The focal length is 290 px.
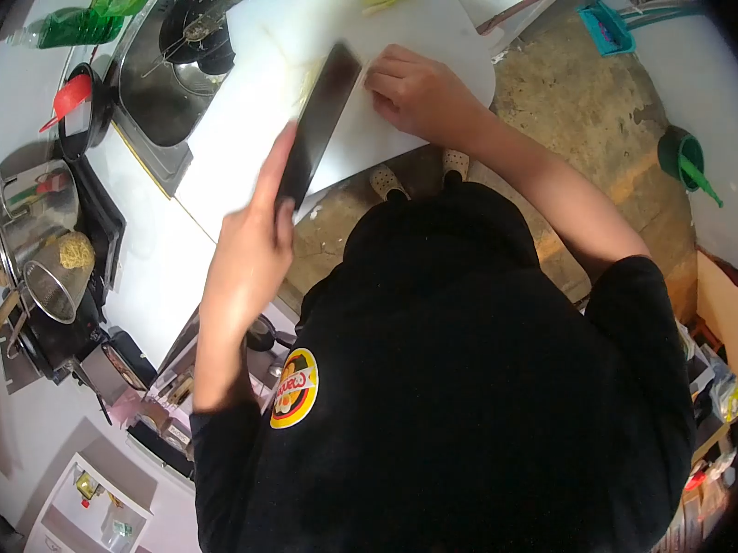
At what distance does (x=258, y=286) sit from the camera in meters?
0.209

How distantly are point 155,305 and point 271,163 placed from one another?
1.768ft

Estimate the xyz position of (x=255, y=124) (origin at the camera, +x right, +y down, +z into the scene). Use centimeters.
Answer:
(-13.4, -18.4, 28.7)

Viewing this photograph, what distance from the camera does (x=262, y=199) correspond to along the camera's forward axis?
197 millimetres

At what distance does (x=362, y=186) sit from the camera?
118.0 centimetres

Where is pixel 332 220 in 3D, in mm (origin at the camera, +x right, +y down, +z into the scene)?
(-170, -263, 1302)

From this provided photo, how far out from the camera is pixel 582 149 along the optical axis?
2.929ft

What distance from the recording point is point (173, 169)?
0.344 m

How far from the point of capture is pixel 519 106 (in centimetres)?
88.2

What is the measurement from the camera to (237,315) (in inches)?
8.22

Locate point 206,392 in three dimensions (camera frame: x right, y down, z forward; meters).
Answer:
(-0.167, 0.121, 0.242)

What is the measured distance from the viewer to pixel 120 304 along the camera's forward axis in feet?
1.790

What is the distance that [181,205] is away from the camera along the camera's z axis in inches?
14.24

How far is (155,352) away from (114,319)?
0.187 meters

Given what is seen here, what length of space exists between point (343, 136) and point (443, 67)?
0.125 meters

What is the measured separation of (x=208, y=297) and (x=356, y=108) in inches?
8.83

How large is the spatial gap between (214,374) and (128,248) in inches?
17.13
